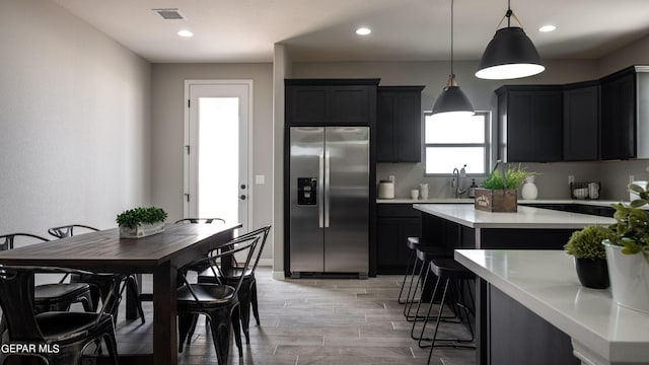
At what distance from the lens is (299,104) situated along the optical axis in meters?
4.62

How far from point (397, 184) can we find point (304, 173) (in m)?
1.45

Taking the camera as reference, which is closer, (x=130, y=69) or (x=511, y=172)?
(x=511, y=172)

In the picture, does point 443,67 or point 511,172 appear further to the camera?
point 443,67

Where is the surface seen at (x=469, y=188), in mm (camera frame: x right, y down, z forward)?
(1983, 77, 5195)

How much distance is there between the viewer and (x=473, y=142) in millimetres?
5293

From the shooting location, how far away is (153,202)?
212 inches

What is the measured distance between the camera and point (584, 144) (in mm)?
4793

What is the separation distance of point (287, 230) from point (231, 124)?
70.6 inches

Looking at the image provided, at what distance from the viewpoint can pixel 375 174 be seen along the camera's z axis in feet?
15.3

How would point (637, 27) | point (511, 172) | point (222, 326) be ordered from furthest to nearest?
point (637, 27) → point (511, 172) → point (222, 326)

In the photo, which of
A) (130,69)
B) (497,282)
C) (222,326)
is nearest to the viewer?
(497,282)

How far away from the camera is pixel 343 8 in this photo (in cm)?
365

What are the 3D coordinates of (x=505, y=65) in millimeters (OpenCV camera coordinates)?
(1058, -685, 2213)

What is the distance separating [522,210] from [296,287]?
7.85 feet

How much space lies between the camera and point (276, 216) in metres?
4.57

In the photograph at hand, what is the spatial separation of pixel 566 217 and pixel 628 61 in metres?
3.47

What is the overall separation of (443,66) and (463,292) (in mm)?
3340

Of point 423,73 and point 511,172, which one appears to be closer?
point 511,172

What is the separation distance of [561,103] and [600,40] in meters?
0.81

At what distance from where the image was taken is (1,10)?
292cm

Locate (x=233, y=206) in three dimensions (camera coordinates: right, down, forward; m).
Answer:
(-1.27, 0.33, 5.28)

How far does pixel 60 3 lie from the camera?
3508 millimetres
